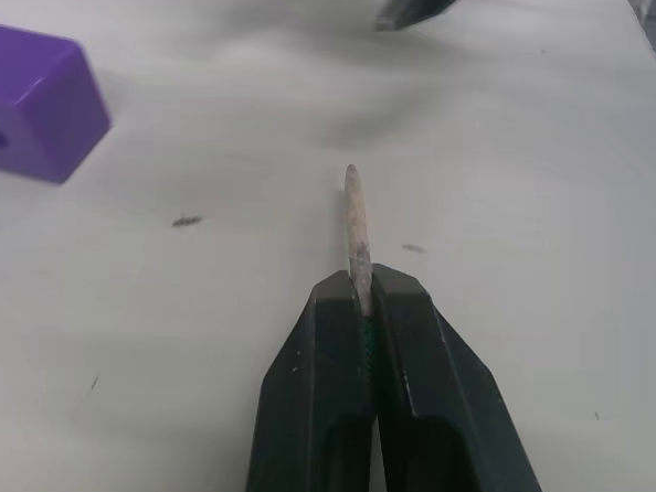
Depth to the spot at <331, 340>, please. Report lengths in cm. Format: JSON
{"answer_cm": 6.7}
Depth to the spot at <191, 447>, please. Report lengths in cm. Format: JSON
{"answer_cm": 8.9}
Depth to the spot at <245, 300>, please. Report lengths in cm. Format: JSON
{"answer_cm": 10.9}
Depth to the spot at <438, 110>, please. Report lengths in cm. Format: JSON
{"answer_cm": 15.9}
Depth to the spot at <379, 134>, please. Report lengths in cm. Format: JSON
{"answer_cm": 14.7}
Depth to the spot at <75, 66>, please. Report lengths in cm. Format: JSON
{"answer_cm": 12.3}
